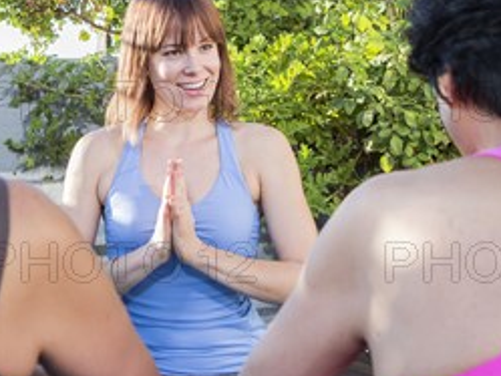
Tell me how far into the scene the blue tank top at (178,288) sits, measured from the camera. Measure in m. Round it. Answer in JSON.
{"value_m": 2.7}
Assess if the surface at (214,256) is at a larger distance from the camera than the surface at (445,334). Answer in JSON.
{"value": true}
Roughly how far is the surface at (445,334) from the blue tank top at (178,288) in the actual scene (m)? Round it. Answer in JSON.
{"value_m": 1.0}
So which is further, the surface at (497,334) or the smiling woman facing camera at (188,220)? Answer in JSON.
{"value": "smiling woman facing camera at (188,220)"}
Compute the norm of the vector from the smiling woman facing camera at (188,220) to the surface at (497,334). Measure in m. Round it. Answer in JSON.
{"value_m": 1.0}
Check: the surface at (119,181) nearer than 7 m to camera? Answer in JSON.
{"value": true}
